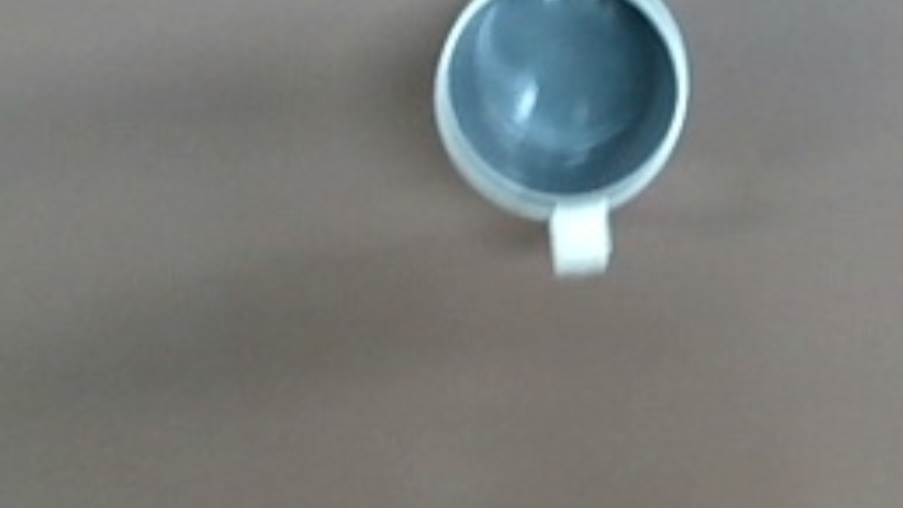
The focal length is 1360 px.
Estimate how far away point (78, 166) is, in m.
0.537
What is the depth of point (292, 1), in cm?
52.7
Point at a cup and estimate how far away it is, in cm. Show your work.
Pixel: (565, 82)
Edge pixels: (481, 190), (667, 4)
Size in the image = sqrt((667 - 481)**2 + (190 - 4)**2) = 263 px
Actual size ~ 9.2 cm
Distance from the camera = focal length * actual size / size in the image = 1360 * 9.2 / 263 = 47.6 cm
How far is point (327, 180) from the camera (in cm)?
53.7
